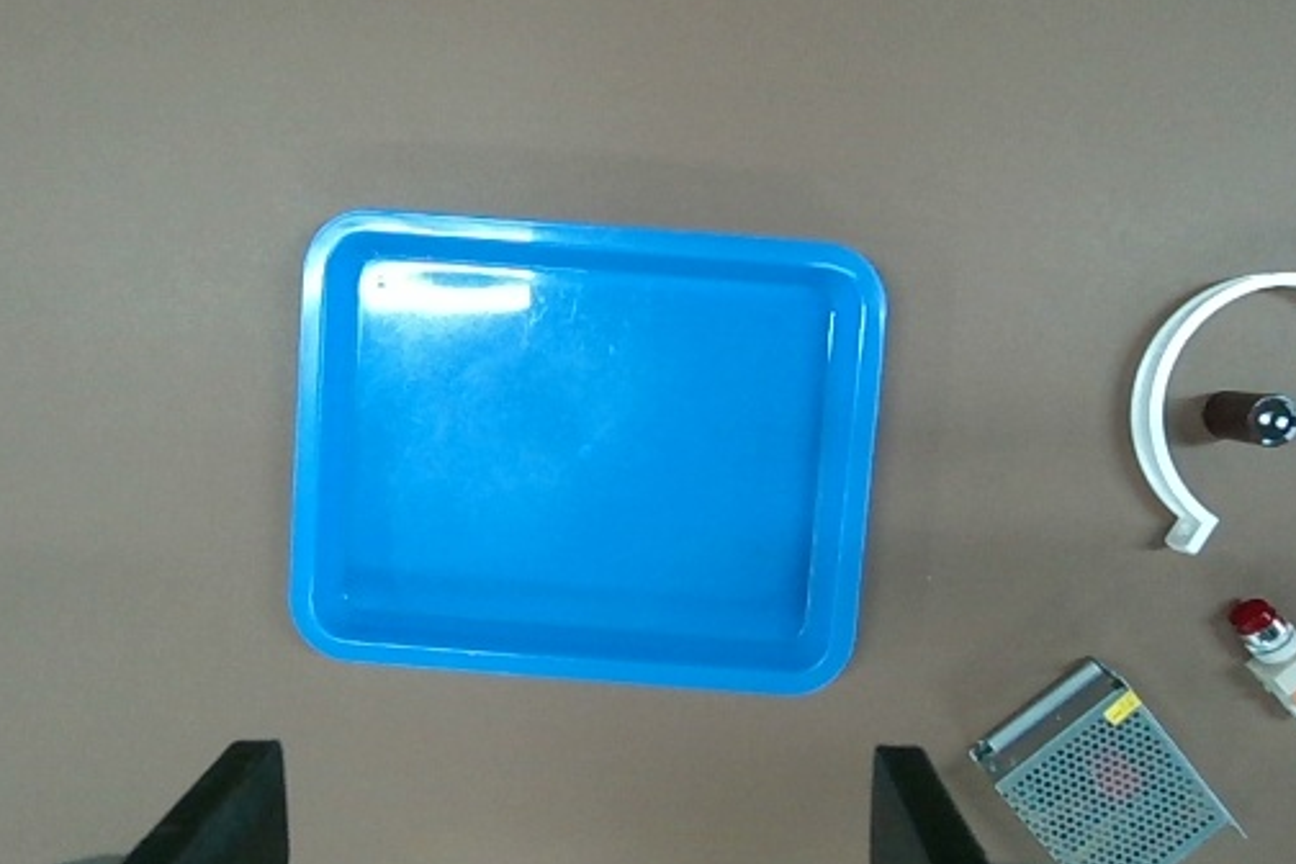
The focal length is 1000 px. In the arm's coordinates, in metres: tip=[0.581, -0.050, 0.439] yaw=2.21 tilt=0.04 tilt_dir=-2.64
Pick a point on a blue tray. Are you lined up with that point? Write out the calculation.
Blue tray: pixel (585, 443)
Spot straight below the gripper: (622, 486)
Gap right in the image ≈ -0.022 m
Gap up in the image ≈ 0.026 m
Image right, in the arm's axes = (cos(yaw), sin(yaw)) = (cos(2.21), sin(2.21)) = (-0.597, 0.803)
Image up, in the arm's axes = (-sin(yaw), cos(yaw)) = (-0.803, -0.597)
Move = gap right × image right + gap up × image up = -0.022 × (-0.597, 0.803) + 0.026 × (-0.803, -0.597) = (-0.008, -0.033) m
Goal = tip + move = (0.581, -0.050) + (-0.008, -0.033) = (0.573, -0.083) m
Length of the move = √((-0.008)² + (-0.033)²) = 0.034 m
Lined up (within 0.02 m)? 0.034 ≥ 0.02, so no
